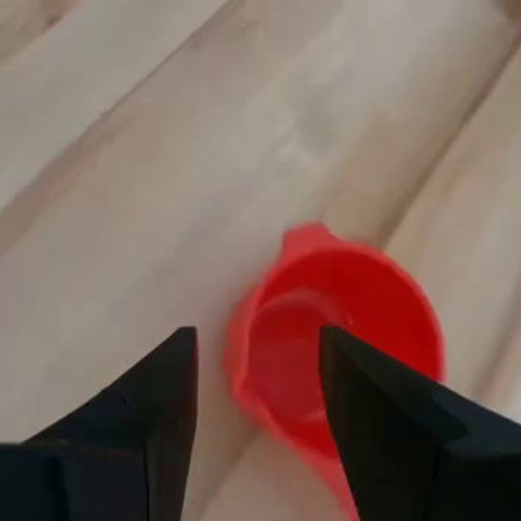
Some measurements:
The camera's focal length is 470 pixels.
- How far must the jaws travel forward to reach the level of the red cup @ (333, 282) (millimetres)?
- 79 mm in the pointing direction.
